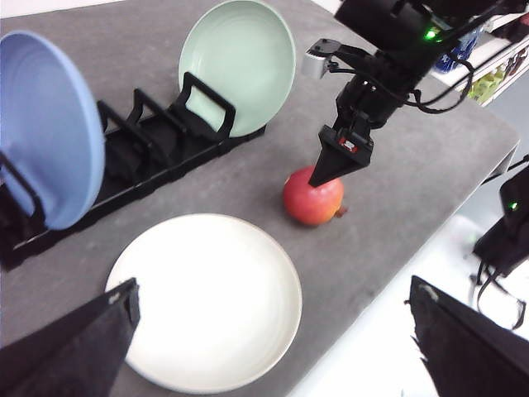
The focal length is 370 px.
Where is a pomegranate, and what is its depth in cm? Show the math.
Position in the image: (312, 206)
Opposite edges: (284, 205), (342, 186)
Apparent size = sqrt((342 - 284)^2 + (205 - 186)^2) = 61 px
Actual size ≈ 8.2 cm
Distance = focal length * actual size / apparent size = 370 * 8.2 / 61 = 49.7 cm
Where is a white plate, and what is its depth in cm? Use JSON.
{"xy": [219, 281], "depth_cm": 43.7}
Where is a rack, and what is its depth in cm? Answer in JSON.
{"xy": [151, 150], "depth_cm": 45.9}
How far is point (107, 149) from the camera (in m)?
0.51
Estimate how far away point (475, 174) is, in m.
0.69
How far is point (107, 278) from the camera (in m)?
0.41
